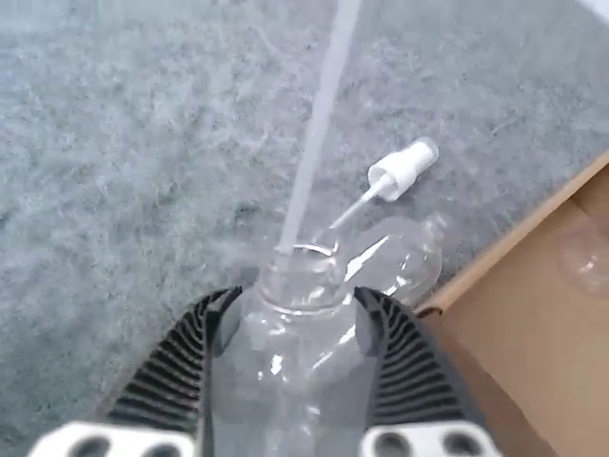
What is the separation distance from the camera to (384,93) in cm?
28.9

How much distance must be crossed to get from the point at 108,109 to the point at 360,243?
166mm

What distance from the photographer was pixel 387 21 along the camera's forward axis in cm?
31.6

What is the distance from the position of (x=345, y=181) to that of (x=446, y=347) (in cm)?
16.7

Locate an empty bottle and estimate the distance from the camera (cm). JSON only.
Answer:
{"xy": [404, 249], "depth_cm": 23.3}

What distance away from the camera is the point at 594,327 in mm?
259

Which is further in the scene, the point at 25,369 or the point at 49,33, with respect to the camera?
the point at 49,33

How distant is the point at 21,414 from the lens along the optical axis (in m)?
0.187

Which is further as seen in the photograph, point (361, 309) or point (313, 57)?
point (313, 57)

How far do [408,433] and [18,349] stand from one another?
19.5cm

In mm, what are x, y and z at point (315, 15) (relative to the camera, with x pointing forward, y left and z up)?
(306, -2, 152)

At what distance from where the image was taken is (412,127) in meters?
0.282

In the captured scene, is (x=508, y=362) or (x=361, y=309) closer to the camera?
(x=361, y=309)

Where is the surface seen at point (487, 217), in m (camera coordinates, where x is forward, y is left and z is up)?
(0.265, -0.108, 0.007)

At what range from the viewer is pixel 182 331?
10.7cm

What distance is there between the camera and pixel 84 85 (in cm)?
25.7

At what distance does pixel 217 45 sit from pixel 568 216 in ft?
0.851

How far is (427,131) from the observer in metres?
0.283

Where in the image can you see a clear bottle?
(296, 357)

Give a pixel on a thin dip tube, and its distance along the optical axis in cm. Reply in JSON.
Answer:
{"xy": [323, 114], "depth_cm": 27.3}
